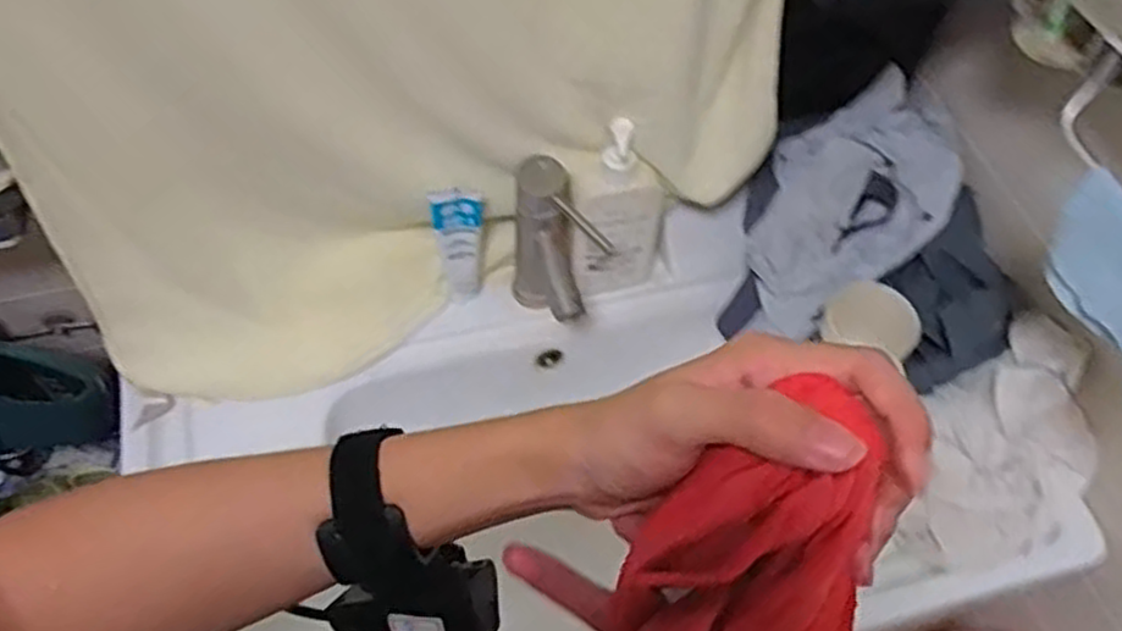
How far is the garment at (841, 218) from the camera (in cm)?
84.7
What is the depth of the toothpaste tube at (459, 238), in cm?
83.0
